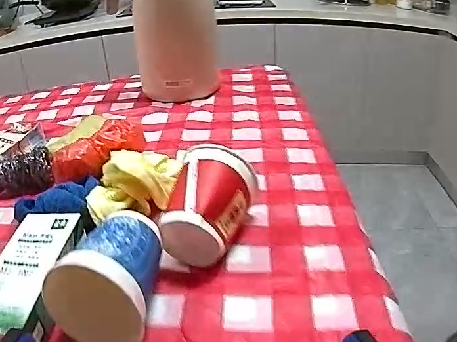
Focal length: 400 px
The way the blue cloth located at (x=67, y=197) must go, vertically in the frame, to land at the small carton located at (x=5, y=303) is down.
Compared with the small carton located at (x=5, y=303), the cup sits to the right in the photo.
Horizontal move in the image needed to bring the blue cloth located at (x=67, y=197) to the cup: right.
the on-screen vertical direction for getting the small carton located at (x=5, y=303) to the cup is up
